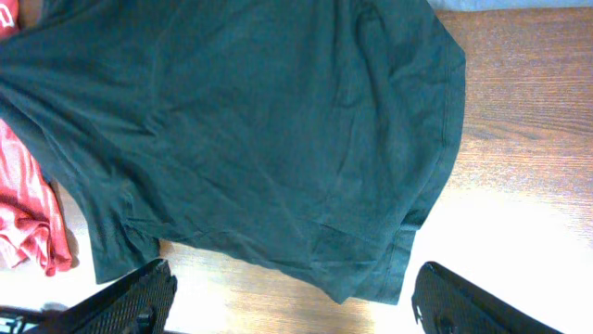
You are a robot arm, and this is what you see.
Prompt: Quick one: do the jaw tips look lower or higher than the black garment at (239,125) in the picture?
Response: lower

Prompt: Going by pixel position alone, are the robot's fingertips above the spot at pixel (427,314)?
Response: yes

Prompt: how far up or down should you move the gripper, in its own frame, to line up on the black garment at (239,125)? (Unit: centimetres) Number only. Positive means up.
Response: -5.4

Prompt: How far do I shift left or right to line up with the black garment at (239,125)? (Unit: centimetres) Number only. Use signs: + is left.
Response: +8.0

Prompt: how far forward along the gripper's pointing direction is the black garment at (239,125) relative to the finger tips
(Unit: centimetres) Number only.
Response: 34.1

